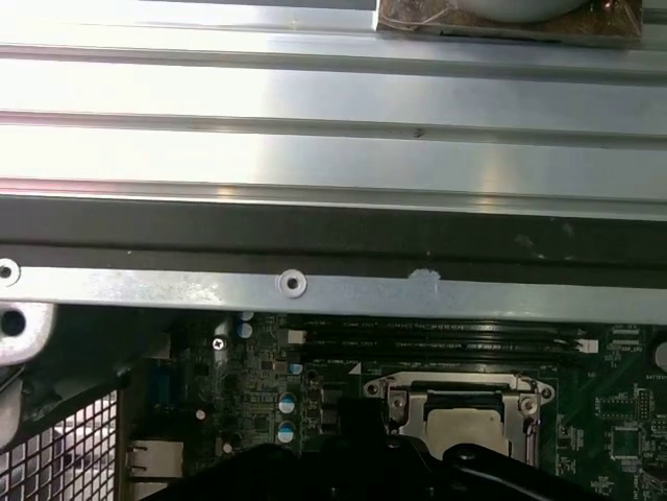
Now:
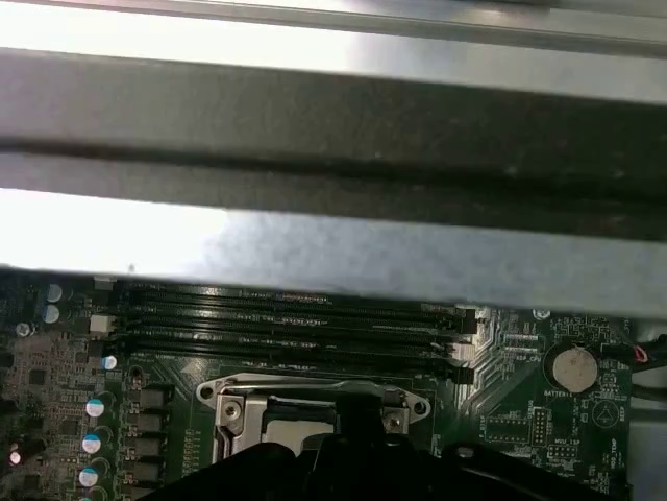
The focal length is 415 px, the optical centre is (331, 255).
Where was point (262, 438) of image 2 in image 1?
[423, 426]
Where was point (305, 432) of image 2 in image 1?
[460, 418]
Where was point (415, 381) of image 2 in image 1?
[540, 371]
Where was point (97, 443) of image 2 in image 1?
[290, 434]
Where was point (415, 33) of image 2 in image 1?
[515, 77]
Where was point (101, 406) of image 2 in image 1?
[291, 404]
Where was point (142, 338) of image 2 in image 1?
[315, 347]
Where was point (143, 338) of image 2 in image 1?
[315, 347]
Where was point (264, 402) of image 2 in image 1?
[424, 395]
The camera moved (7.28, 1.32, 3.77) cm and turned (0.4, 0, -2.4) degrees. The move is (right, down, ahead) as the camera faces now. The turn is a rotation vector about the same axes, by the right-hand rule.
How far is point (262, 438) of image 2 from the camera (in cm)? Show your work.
Same point in image 1: (423, 426)
Lens distortion: small
Corrected for the turn = (423, 426) rotated by (-0.4, 0, 2.4) degrees = (416, 433)
Disparity in x = 416 − 262 = 154 px
Pixels from centre = 416 − 331 = 85 px
Depth = (focal length × move right − pixels from centre × move ahead) ÷ disparity = (415 × 7.28 − 85 × 3.77) ÷ 154 = (3021.2 − 320.45) ÷ 154 = 2700.75 ÷ 154 = 17.5 cm
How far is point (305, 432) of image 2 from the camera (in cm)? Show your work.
Same point in image 1: (460, 418)
Lens distortion: small
Corrected for the turn = (460, 418) rotated by (-0.4, 0, 2.4) degrees = (453, 427)
Disparity in x = 453 − 305 = 148 px
Pixels from centre = 453 − 331 = 122 px
Depth = (focal length × move right − pixels from centre × move ahead) ÷ disparity = (415 × 7.28 − 122 × 3.77) ÷ 148 = (3021.2 − 459.94) ÷ 148 = 2561.26 ÷ 148 = 17.3 cm
